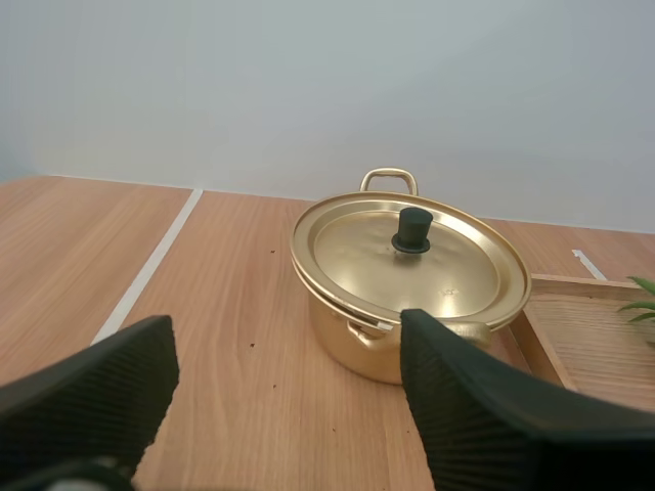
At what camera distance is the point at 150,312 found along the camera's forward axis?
306mm

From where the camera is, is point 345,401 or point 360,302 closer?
point 360,302

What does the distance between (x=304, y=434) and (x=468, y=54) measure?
37.7cm

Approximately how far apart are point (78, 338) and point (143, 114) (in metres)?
0.263

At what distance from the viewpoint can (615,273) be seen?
42.6cm

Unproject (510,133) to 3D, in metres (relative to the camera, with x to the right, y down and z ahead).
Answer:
(0.197, -0.125, 0.445)

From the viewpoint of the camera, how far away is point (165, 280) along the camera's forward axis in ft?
1.118

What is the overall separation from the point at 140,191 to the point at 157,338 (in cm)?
41.2

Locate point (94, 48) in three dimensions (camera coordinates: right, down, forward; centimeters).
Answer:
(-24.2, -19.8, 39.7)

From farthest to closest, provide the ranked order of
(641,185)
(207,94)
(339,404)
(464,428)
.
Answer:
(641,185) > (207,94) > (339,404) > (464,428)

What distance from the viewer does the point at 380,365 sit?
251 mm

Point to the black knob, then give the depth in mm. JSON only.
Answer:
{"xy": [411, 231], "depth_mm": 269}

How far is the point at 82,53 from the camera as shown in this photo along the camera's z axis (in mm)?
400

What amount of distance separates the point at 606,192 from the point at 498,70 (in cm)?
21.8

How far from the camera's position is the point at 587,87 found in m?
0.416

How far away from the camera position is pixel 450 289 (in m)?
0.251

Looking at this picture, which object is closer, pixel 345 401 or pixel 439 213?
pixel 345 401

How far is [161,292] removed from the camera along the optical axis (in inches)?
12.95
